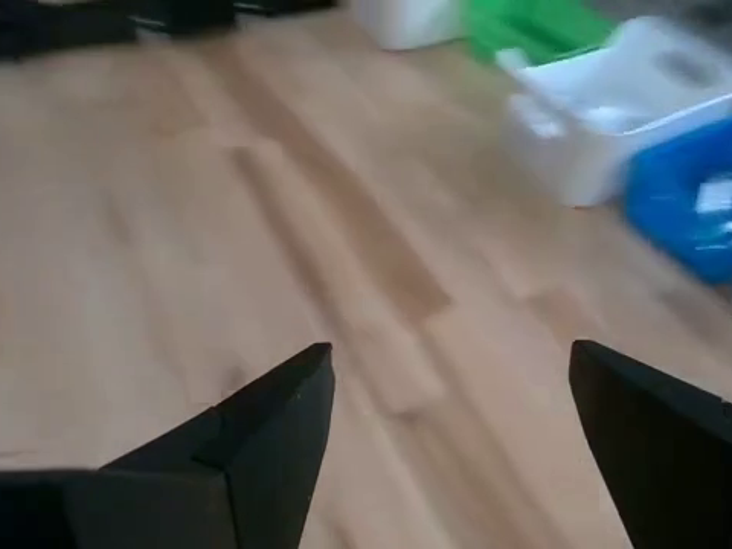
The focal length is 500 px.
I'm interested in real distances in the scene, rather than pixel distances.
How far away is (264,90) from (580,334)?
0.375 m

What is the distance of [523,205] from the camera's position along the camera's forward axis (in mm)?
420

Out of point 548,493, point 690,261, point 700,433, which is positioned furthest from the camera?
point 690,261

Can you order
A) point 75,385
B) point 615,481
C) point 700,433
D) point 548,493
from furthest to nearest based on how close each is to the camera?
point 75,385 → point 548,493 → point 615,481 → point 700,433

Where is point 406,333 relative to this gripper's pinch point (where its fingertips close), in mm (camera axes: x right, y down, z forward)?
(6, 21, 224)

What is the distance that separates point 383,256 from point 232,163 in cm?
15.9

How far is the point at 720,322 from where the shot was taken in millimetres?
350

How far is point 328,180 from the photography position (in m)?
0.424

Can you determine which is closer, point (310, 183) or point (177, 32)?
point (310, 183)

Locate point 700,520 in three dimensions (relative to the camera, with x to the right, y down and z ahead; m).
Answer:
(0.045, 0.033, 0.062)

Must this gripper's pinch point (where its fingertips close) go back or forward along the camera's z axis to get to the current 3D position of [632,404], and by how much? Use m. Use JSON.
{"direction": "back", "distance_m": 0.030}

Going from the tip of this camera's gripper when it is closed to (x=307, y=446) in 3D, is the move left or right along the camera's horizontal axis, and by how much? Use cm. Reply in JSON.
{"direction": "left", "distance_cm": 3.1}

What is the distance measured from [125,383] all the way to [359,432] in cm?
13.8

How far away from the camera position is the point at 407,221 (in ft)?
1.306

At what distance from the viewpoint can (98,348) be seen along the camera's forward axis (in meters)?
0.313

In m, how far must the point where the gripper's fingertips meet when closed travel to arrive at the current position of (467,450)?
0.198

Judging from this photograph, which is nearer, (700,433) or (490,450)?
(700,433)

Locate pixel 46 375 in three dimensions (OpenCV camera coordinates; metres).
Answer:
(-0.182, 0.058, 0.300)

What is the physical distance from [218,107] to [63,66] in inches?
6.32

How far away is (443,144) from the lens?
0.468 metres

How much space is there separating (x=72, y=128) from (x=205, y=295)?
221 millimetres

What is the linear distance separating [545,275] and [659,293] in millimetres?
93

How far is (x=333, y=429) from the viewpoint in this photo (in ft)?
0.942

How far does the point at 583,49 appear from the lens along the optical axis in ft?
1.706

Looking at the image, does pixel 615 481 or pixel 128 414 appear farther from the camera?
pixel 128 414

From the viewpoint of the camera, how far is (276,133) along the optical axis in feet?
1.507

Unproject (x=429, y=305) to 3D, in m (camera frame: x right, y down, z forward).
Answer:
(0.046, 0.022, 0.347)
